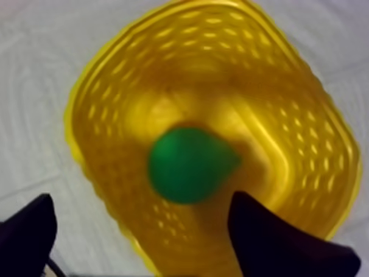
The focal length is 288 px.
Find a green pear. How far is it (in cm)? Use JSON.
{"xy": [188, 163], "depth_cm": 28.4}
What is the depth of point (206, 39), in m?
0.250
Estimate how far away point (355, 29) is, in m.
0.265
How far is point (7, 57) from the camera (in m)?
0.350
